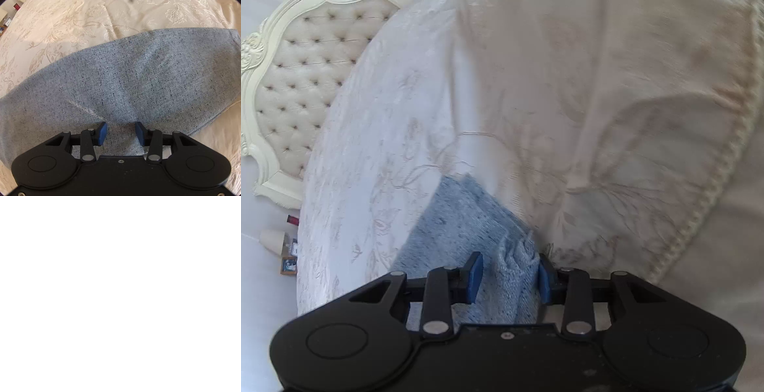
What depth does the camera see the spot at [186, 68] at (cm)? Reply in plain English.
Maybe 14.6 centimetres.
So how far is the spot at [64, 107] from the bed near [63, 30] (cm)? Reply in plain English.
Somewhere around 18.2 centimetres.
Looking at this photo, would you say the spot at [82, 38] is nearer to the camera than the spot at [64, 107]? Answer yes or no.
No
